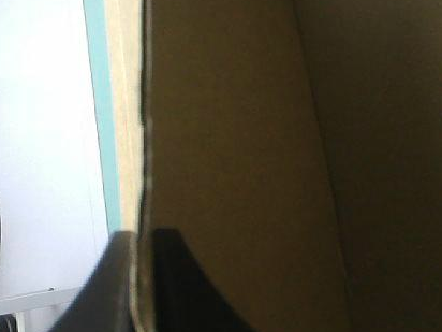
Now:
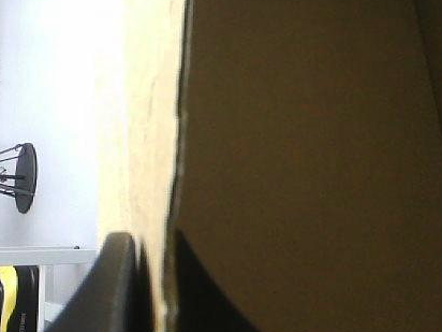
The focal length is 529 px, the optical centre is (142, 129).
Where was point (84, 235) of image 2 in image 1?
[56, 276]
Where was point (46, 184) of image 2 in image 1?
[11, 230]
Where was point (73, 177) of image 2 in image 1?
[38, 219]
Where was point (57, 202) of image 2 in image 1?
[24, 246]
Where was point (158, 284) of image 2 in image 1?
moved
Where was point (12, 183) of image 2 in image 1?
out of view
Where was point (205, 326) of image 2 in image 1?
on the gripper
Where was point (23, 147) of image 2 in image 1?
out of view
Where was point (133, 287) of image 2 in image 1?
on the gripper
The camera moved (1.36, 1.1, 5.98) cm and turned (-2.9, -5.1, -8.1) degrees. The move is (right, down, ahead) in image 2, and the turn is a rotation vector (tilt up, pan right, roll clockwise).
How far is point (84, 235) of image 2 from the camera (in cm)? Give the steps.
Same point in image 1: (56, 276)
Lens distortion: small
With the camera's turn undone = (56, 276) rotated by (2.9, 5.1, 8.1) degrees = (87, 236)
Disparity in x = 87 - 84 = 3 px, too small to triangulate
Depth by eye ≈ 250.2 cm
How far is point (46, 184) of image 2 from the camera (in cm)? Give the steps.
Same point in image 1: (11, 230)
Lens distortion: small
With the camera's turn undone = (11, 230) rotated by (2.9, 5.1, 8.1) degrees = (50, 185)
Disparity in x = 50 - 46 = 4 px, too small to triangulate
Depth by eye ≈ 296.1 cm
